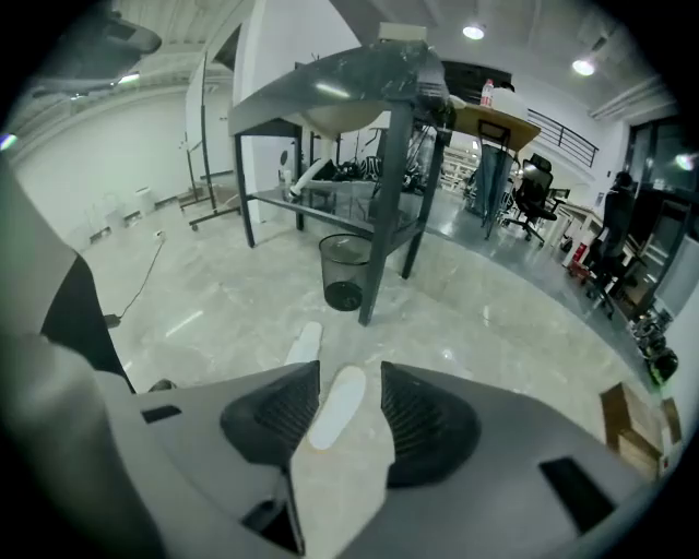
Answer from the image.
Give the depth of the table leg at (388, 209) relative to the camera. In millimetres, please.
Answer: approx. 365 millimetres
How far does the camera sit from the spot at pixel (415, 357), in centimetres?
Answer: approx. 55.2 centimetres
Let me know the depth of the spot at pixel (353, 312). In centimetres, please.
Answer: approx. 69.3 centimetres
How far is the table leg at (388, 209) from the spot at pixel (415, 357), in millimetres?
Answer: approx. 510 millimetres
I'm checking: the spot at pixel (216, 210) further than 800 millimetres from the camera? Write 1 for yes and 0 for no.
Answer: 1
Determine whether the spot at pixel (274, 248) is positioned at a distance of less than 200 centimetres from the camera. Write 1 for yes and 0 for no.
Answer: 1
